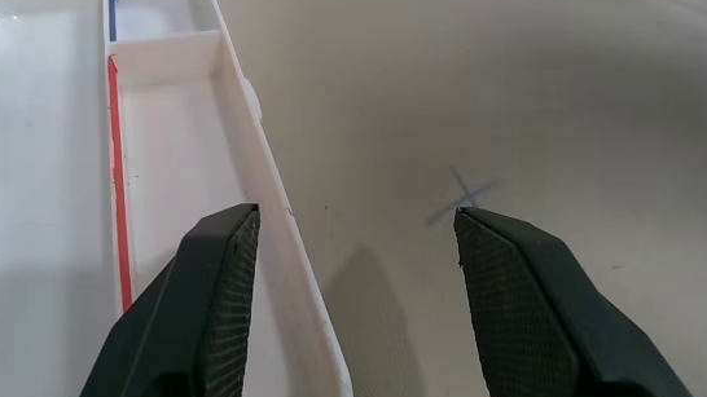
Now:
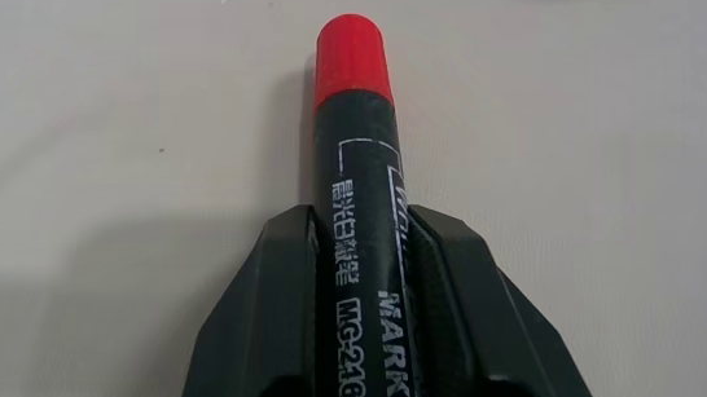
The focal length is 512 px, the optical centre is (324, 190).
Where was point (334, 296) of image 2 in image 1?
moved
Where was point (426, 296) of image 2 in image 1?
on the gripper
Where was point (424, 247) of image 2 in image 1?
on the gripper
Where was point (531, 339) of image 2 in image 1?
on the gripper
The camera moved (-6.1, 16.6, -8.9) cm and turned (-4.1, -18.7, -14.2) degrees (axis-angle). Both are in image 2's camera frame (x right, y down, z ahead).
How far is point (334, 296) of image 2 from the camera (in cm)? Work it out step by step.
Same point in image 1: it moved, so can't triangulate
Depth by eye ≈ 7.7 cm
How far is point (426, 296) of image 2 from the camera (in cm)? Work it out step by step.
Same point in image 1: it moves with the camera, so can't triangulate
Depth by eye ≈ 7.2 cm
